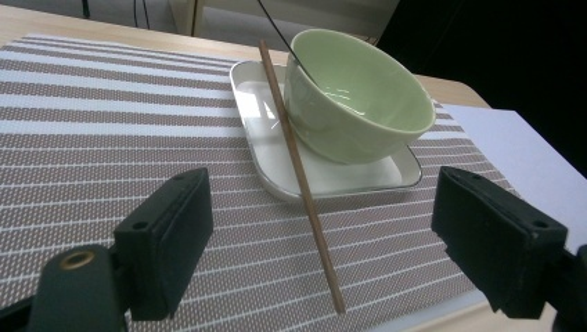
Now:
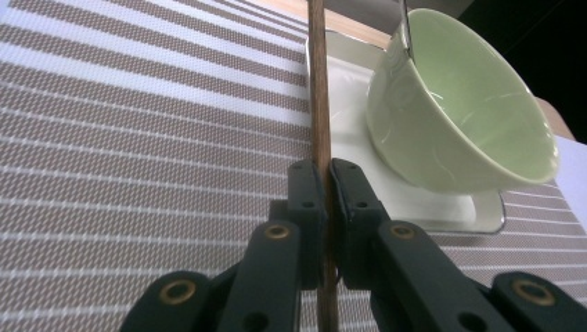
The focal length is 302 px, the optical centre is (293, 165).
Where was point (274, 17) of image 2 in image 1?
[203, 61]
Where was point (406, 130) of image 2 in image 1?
[313, 117]
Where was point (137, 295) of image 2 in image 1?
hidden
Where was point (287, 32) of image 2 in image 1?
[215, 70]
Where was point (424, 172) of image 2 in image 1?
[339, 146]
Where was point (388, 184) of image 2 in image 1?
[320, 166]
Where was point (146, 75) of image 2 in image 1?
[101, 123]
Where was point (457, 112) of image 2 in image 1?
[366, 100]
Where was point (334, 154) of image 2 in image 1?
[269, 152]
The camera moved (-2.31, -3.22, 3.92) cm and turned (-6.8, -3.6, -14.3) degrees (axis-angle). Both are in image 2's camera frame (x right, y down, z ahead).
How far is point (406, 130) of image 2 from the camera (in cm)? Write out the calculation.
In image 1: (313, 117)
Lens distortion: small
Without the rotation = (313, 117) rotated by (6.8, 3.6, 14.3) degrees = (349, 88)
Parallax in x = 349 − 406 = -57 px
Pixels from centre = 349 − 293 = 56 px
Depth = (focal length × move right − pixels from centre × move ahead) ÷ parallax = (302 × (-2.31) − 56 × 3.92) ÷ (-57) = (-697.62 − 219.52) ÷ (-57) = -917.14 ÷ (-57) = 16.1 cm
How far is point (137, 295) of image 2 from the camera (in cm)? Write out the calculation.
In image 1: hidden, so can't triangulate
Depth by eye ≈ 11.4 cm
